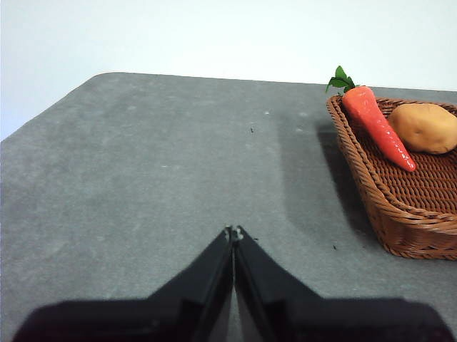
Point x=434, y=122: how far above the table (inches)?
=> Roughly 2.4 in
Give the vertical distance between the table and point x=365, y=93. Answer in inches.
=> Roughly 3.2 in
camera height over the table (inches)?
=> Roughly 8.4 in
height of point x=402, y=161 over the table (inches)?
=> Roughly 1.0 in
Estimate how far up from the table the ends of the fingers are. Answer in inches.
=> Roughly 4.7 in
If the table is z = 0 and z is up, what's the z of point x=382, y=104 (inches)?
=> Roughly 2.2 in
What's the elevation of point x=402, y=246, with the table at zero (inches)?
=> Roughly 0.7 in
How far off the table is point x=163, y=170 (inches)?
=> Roughly 0.0 in
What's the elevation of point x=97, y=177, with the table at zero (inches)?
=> Roughly 0.0 in
